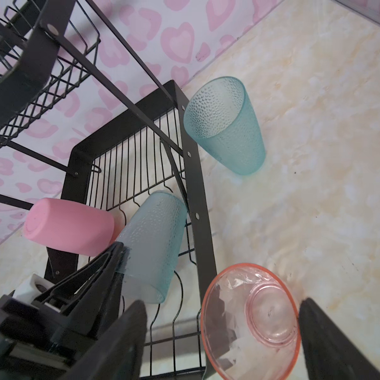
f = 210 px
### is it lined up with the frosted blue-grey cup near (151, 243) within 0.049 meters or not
No

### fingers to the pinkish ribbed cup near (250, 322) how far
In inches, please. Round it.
About 7 inches.

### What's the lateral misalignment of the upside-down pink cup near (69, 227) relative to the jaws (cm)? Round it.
Around 22 centimeters to the left.

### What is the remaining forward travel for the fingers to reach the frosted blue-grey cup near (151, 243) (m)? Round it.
About 0.12 meters.

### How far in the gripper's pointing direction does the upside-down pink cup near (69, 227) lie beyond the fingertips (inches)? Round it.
Still 8 inches.

